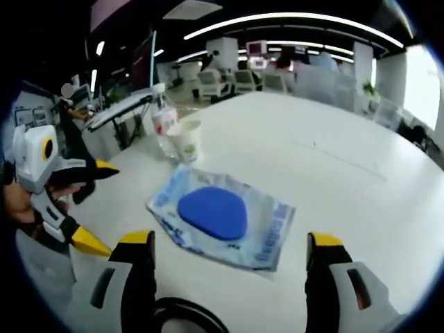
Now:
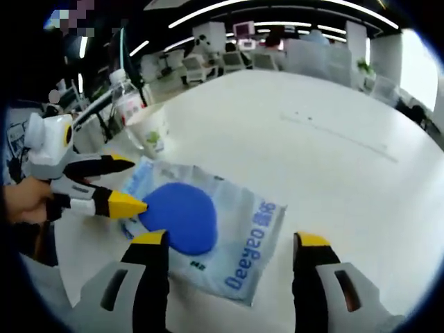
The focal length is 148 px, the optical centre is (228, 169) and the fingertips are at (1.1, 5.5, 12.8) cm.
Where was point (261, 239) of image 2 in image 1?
[280, 227]
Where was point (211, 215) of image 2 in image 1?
[242, 211]
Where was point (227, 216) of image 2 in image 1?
[254, 212]
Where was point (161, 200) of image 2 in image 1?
[198, 199]
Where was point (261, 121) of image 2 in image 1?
[276, 143]
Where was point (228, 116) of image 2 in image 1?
[249, 136]
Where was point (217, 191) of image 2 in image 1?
[246, 195]
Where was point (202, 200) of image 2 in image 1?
[234, 201]
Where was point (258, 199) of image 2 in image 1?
[277, 201]
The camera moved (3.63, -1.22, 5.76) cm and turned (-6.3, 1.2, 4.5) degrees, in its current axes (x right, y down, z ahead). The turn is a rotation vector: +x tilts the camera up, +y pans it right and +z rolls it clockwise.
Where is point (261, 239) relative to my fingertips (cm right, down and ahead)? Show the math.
Match in image 1: (280, 227)
Lens distortion: small
Without the rotation = (280, 227) rotated by (6.3, -1.2, -4.5) degrees = (278, 205)
Parallax in y = 205 − 239 = -34 px
Pixels from centre = 205 − 169 = 36 px
Depth = (focal length × move down − pixels from centre × move ahead) ÷ parallax = (148 × (-1.22) − 36 × 5.76) ÷ (-34) = (-180.56 − 207.36) ÷ (-34) = -387.92 ÷ (-34) = 11.4 cm
Right of the camera ≈ 2.8 cm
Down from the camera ≈ 6.1 cm
From the fingertips = (right, down, depth) − fingertips = (2.8, 6.1, 11.4) − (1.1, 5.5, 12.8) = (1.7, 0.6, -1.4) cm
Between the fingers? yes
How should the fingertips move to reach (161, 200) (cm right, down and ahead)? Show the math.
Match in image 1: (198, 199)
Lens distortion: too large to triangulate
Estimated depth ≈ 16.2 cm
Right of the camera ≈ -8.0 cm
Down from the camera ≈ 3.7 cm
From the fingertips = (right, down, depth) − fingertips = (-8.0, 3.7, 16.2) − (1.1, 5.5, 12.8) = (-9.1, -1.8, 3.4) cm
Between the fingers? no
